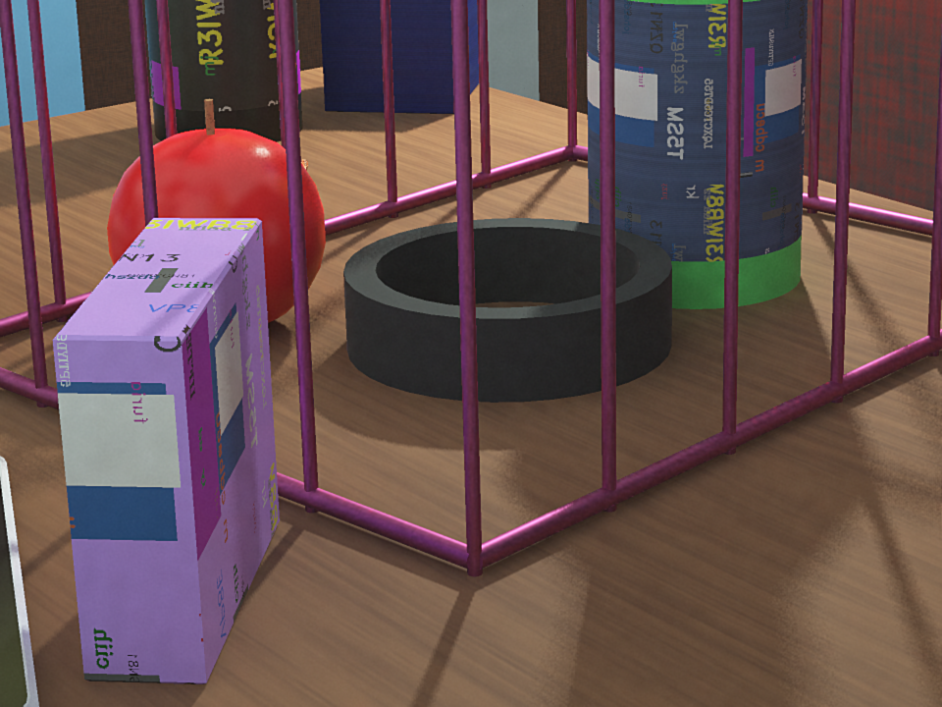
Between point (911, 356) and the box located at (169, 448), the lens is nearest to the box located at (169, 448).
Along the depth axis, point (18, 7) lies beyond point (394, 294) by 63.1 cm.
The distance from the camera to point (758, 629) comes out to 48.6 cm.
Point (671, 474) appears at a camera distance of 55.9 cm.
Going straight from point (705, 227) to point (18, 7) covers 68.5 cm.
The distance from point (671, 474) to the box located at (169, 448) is 15.4 cm.
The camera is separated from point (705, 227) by 67.6 cm.
